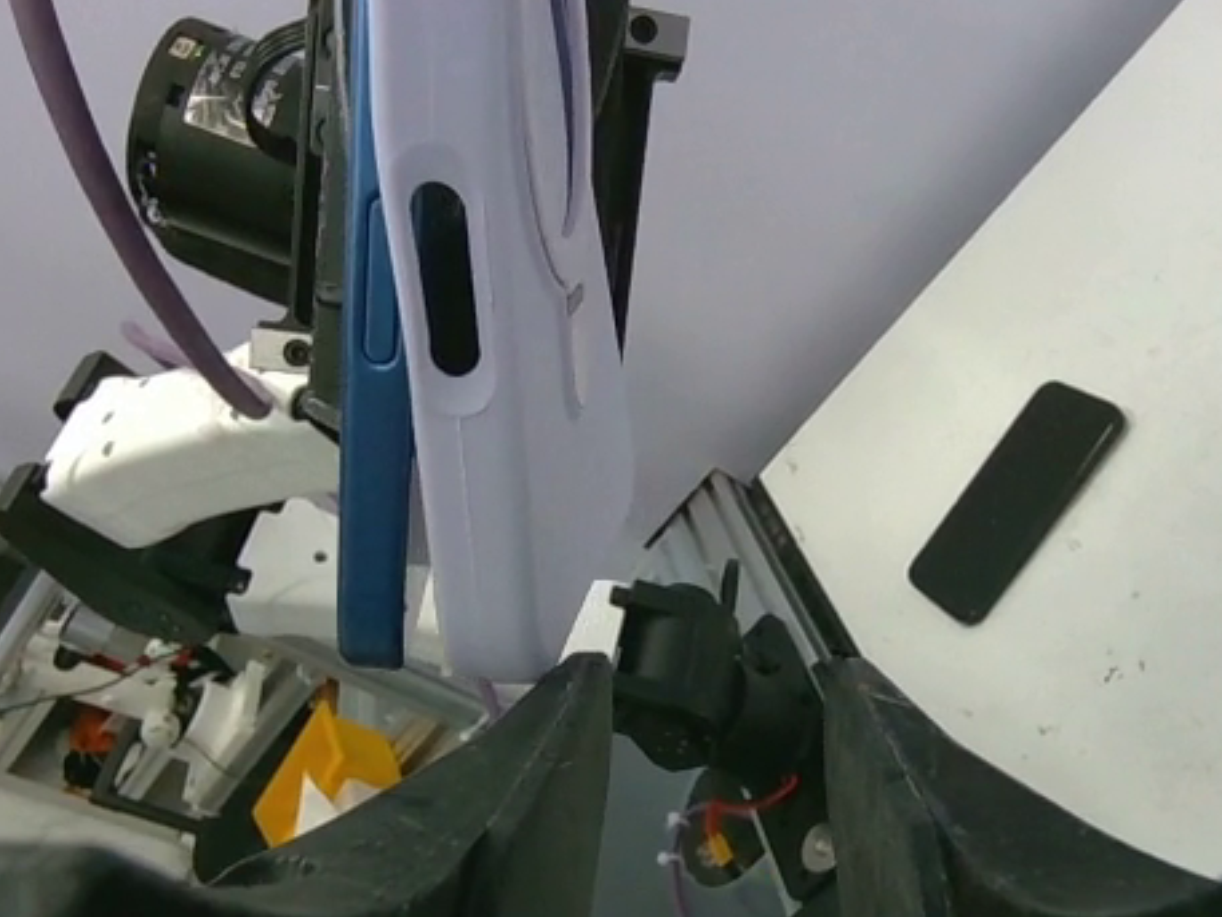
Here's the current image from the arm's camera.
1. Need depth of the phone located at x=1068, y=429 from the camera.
0.596 m
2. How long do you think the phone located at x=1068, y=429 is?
0.145 m
